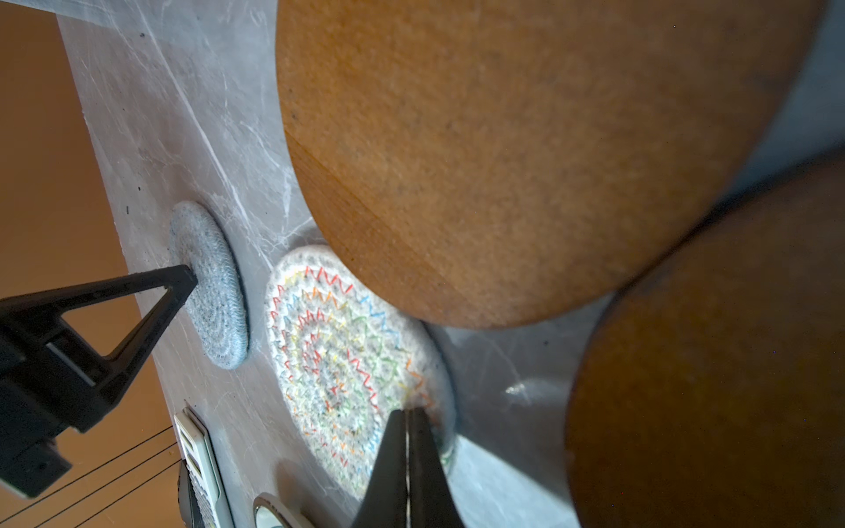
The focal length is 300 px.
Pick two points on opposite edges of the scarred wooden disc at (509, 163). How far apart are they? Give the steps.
Real span ≈ 10.0 cm
Endpoints: (292, 163), (741, 163)
Span in the image = 741 − 292 = 449 px
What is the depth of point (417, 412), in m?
0.087
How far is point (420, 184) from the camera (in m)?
0.068
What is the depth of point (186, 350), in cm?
30.0
